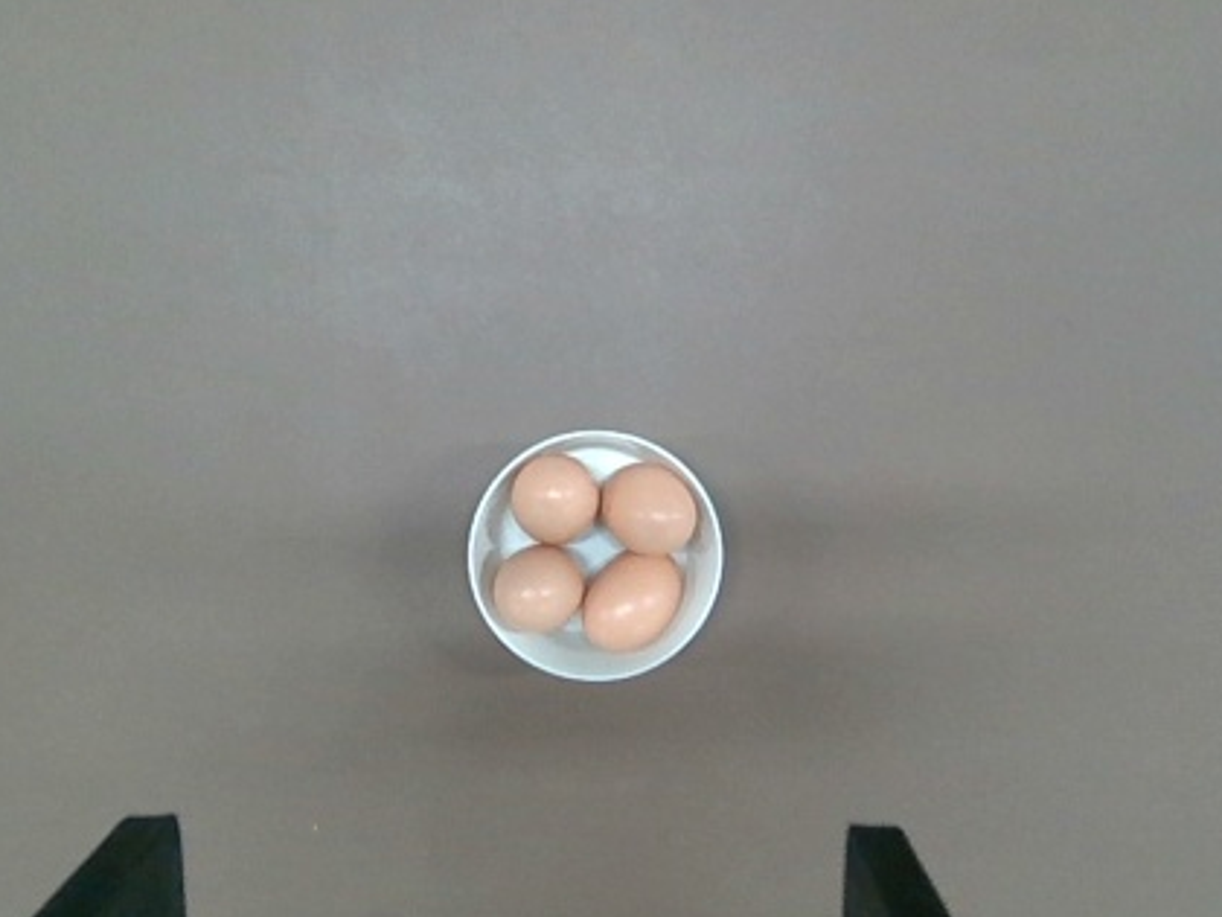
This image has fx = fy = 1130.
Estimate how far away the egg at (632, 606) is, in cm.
53.0
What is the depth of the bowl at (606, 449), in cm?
53.8
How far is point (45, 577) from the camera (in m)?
0.57
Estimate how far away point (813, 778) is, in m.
0.59
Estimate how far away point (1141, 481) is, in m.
0.58
